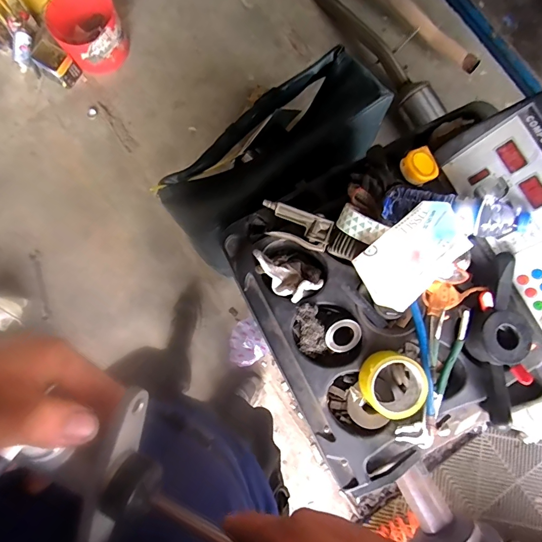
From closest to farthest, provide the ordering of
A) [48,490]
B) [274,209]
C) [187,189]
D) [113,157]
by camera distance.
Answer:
[48,490] → [274,209] → [187,189] → [113,157]

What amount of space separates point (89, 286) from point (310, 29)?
1374mm

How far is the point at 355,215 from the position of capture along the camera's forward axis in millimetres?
581

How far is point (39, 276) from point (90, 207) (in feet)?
0.966

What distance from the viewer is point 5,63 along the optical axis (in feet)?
4.929

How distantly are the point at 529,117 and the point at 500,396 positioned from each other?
0.423 meters

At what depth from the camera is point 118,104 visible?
1.531m

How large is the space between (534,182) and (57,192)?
4.746ft

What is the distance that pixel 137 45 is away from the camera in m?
1.559

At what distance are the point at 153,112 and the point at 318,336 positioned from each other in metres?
1.284

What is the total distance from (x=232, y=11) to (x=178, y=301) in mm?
1266

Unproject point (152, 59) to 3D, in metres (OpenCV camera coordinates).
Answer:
(-0.474, -0.842, 1.543)

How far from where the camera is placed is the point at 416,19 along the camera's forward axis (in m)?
1.608

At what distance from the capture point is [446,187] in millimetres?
665

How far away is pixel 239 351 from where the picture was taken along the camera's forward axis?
50.84 inches

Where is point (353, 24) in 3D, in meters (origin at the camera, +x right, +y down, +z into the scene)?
(0.343, -1.026, 1.612)

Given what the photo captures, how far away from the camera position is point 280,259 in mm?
674

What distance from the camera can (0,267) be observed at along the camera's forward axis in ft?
4.628

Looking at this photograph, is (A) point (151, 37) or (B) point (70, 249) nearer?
(B) point (70, 249)

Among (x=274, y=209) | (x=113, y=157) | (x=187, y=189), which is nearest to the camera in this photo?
(x=274, y=209)

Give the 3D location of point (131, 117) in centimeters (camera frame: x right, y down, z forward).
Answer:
(-54.9, -60.6, 152.7)

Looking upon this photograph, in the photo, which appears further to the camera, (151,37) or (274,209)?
(151,37)

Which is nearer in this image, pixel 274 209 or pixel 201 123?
pixel 274 209
